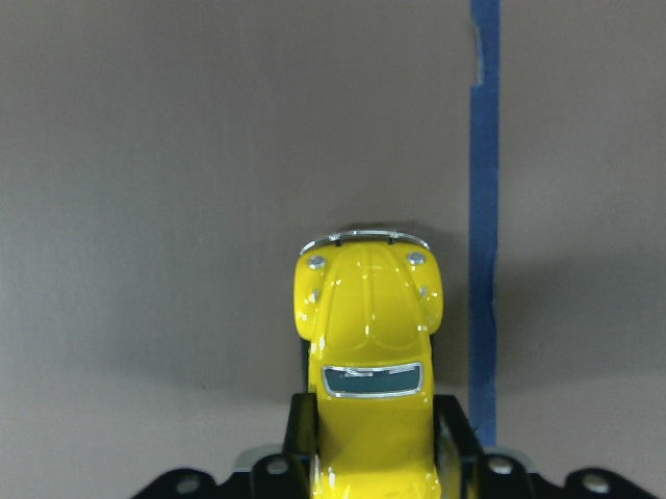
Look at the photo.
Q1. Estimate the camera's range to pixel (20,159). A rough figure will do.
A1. ~16 centimeters.

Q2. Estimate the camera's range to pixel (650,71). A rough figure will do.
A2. ~16 centimeters.

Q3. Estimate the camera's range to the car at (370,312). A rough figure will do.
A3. ~14 centimeters.

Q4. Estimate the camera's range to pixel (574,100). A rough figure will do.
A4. ~16 centimeters.

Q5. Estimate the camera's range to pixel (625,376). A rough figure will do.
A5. ~18 centimeters.

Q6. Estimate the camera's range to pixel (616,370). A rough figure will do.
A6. ~18 centimeters.

